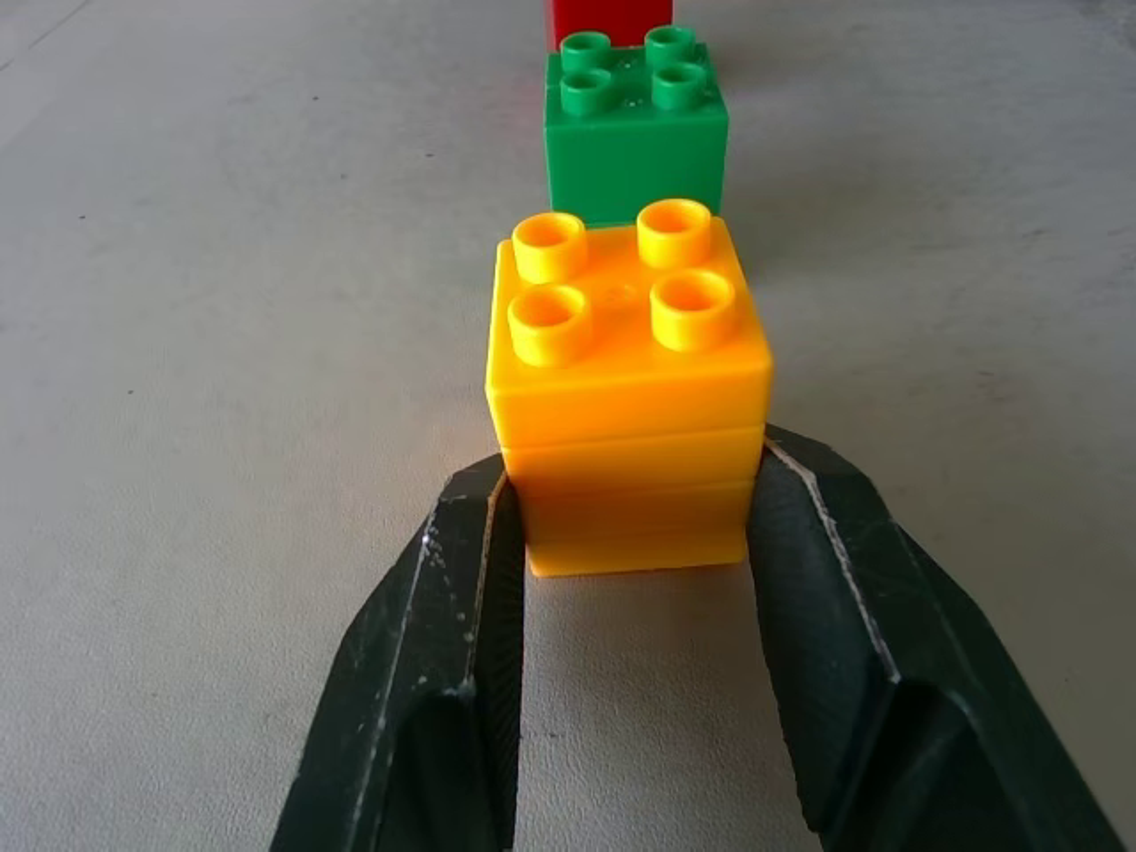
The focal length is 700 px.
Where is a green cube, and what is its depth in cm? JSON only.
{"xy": [636, 119], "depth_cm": 11.8}
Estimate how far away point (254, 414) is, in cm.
13.1
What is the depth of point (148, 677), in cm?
9.9
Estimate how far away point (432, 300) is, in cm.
14.8
